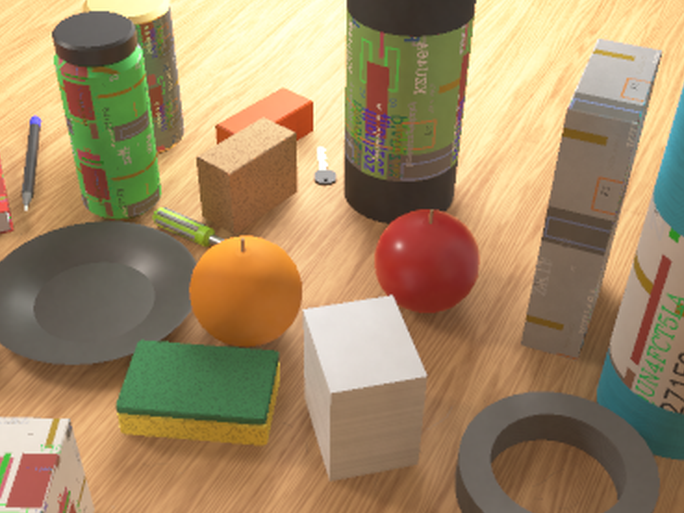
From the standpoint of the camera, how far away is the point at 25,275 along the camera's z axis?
0.686 m

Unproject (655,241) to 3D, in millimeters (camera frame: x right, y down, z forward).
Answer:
(164, -7, 516)

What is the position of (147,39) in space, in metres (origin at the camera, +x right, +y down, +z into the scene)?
(-0.146, -0.162, 0.754)

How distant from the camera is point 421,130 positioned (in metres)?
0.700

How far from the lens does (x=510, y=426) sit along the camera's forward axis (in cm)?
57.1

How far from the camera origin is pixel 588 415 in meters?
0.574

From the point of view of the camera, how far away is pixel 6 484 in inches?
18.24

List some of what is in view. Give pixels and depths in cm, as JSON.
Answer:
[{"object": "sponge", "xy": [199, 393], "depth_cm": 58.2}, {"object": "plate", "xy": [88, 293], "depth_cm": 68.2}, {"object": "box", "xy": [247, 175], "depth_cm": 72.1}]

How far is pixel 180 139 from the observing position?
831 mm

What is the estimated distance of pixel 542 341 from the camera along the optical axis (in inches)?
25.33

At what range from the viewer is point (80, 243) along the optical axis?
28.03 inches
